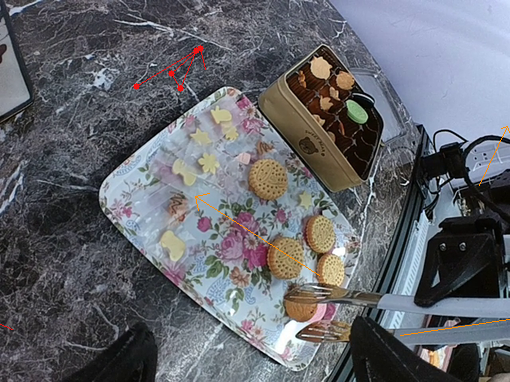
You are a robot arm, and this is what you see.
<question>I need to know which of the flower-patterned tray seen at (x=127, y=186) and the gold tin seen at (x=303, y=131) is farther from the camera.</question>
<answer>the gold tin</answer>
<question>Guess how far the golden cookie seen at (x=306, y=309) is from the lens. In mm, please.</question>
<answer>292 mm</answer>
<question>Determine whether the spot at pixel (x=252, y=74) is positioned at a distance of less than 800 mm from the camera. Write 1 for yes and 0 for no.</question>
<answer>1</answer>
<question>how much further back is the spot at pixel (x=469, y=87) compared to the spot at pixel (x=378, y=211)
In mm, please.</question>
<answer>127 mm</answer>
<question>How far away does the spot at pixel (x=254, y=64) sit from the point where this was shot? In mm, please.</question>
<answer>371 mm</answer>
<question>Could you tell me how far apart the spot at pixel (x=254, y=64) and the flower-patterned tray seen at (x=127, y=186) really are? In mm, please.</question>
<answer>259 mm</answer>
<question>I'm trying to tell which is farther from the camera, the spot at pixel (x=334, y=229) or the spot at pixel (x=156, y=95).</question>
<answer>the spot at pixel (x=334, y=229)</answer>
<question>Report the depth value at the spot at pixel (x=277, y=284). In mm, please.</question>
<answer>294 mm</answer>
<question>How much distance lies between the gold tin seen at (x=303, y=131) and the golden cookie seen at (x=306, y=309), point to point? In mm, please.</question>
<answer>219 mm</answer>
